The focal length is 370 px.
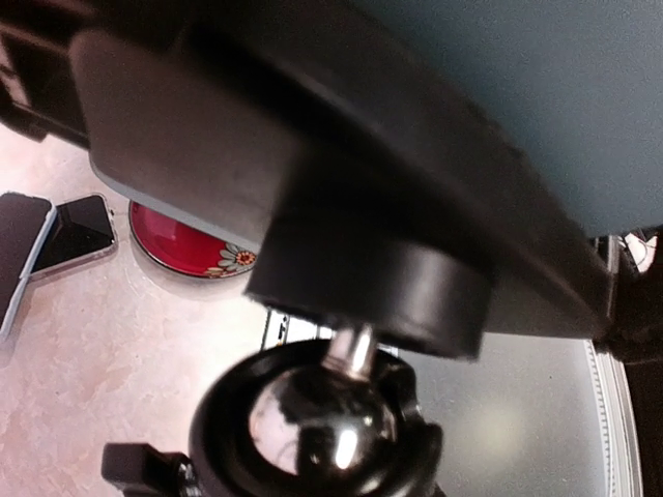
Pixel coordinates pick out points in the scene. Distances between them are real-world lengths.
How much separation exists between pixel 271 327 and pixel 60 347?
0.19 metres

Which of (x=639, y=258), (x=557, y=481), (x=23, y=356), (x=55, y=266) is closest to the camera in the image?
(x=23, y=356)

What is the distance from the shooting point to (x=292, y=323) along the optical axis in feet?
1.08

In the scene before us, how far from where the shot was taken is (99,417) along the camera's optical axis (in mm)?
220

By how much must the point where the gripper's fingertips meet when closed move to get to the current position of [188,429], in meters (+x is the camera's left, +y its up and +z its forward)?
(0.112, -0.087, 0.148)

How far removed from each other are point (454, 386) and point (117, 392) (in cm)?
31.3

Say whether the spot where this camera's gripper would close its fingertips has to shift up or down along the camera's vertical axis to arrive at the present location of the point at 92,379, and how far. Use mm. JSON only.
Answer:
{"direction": "down", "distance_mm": 52}

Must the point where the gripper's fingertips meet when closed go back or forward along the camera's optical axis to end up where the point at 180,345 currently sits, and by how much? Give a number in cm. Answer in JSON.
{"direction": "forward", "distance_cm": 18.6}

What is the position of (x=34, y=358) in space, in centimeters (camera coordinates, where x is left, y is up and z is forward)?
(24.3, -8.9, 22.0)

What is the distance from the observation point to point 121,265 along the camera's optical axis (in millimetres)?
298

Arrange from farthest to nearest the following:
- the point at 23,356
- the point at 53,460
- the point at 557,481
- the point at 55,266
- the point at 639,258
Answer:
the point at 639,258
the point at 557,481
the point at 55,266
the point at 23,356
the point at 53,460

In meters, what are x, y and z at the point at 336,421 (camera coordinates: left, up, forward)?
(-0.001, -0.031, 0.060)

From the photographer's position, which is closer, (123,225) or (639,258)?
(123,225)

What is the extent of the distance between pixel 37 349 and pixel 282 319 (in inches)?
8.79

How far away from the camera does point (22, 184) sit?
296 millimetres

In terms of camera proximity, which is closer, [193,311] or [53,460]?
[53,460]

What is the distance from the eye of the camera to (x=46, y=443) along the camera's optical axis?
188 mm

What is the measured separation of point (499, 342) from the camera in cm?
40.2

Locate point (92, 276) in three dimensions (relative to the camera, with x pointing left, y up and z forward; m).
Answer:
(0.216, -0.025, 0.281)

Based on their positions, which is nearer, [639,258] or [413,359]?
[413,359]

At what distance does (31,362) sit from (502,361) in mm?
478

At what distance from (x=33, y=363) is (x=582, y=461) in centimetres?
60.4

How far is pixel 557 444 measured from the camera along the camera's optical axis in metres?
0.34

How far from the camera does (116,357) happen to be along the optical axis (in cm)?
25.2

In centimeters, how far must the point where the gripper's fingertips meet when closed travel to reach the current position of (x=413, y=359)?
27.2

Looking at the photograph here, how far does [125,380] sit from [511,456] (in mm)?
379

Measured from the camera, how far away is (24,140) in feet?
1.07
